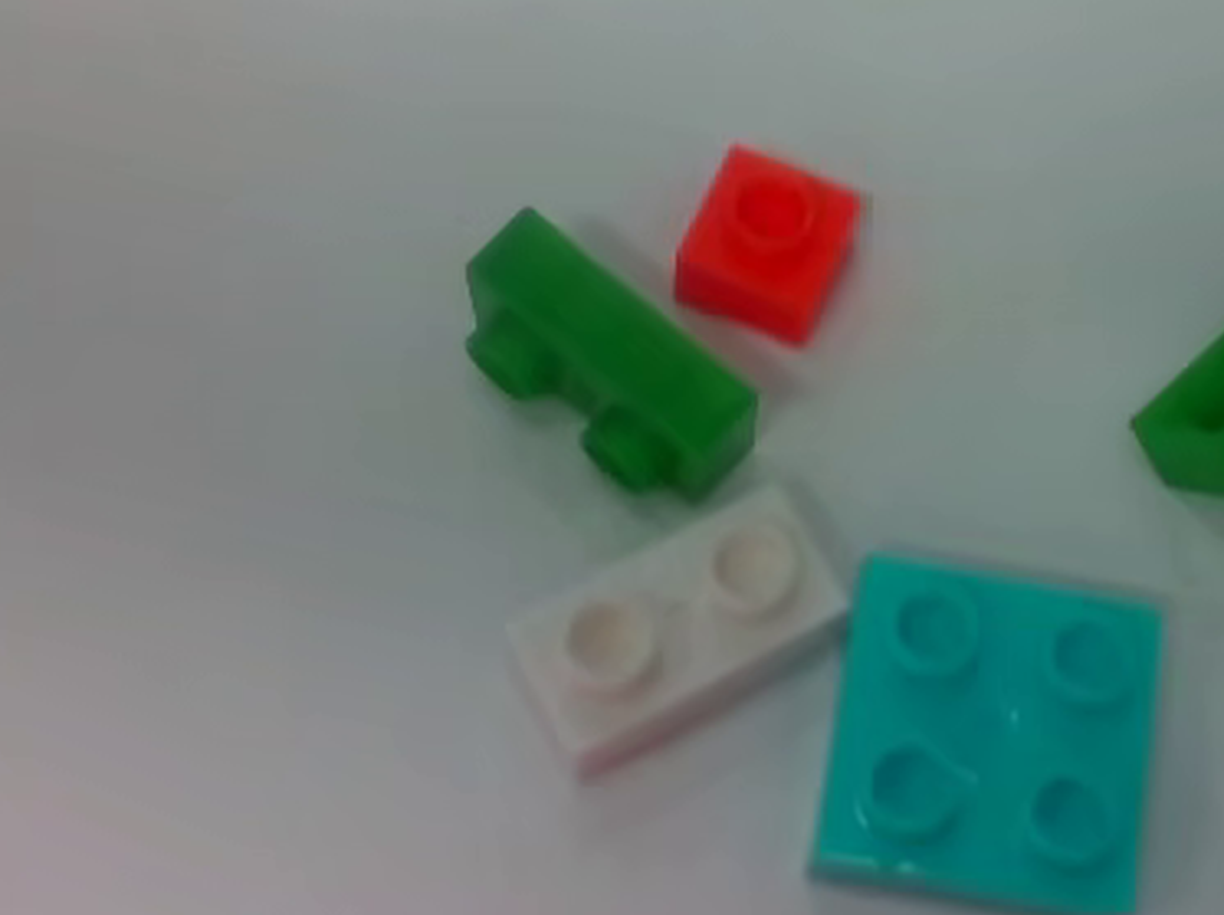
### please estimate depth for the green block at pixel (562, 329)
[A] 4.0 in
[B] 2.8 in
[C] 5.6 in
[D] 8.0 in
D

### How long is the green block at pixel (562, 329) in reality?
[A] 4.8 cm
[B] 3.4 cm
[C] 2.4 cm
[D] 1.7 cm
B

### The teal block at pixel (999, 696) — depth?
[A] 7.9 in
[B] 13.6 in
A

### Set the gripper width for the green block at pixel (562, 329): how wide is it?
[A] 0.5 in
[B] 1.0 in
A

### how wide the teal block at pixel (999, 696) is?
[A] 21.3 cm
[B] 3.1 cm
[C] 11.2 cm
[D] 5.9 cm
B

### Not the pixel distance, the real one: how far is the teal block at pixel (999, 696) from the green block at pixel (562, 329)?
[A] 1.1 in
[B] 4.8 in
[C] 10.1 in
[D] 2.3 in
D

